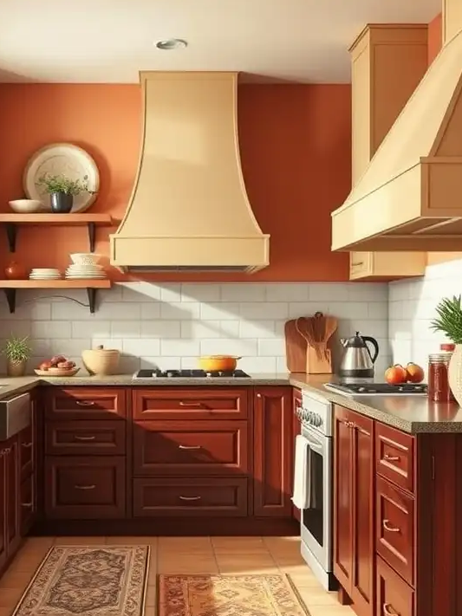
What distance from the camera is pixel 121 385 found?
206 inches

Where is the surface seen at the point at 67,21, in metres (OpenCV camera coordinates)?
(-0.84, -1.48, 4.74)

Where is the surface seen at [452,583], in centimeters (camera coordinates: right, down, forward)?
(67, 84, 281)

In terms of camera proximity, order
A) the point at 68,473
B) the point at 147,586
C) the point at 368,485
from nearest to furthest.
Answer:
the point at 368,485
the point at 147,586
the point at 68,473

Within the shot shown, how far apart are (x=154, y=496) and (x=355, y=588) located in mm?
1803

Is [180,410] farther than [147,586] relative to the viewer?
Yes

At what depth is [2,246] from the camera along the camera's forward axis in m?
5.85

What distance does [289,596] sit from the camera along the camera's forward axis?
412 cm

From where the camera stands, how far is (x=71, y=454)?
5.21 metres

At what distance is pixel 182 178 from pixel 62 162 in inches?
33.5

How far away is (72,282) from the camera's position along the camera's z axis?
220 inches

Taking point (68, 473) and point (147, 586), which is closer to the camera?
point (147, 586)

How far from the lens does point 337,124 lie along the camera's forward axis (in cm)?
599

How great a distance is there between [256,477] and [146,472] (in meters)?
0.62

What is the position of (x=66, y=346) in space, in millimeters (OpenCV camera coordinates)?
(-1053, 249, 5848)

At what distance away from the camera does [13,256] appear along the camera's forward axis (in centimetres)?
585

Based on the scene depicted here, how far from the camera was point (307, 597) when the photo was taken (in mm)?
4126

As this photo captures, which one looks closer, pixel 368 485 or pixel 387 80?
pixel 368 485

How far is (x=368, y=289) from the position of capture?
5.99 m

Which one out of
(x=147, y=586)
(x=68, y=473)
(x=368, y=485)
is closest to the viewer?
(x=368, y=485)

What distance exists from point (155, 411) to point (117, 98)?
6.83 ft

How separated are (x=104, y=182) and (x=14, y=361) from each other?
1290 mm

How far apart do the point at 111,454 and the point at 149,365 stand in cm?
84
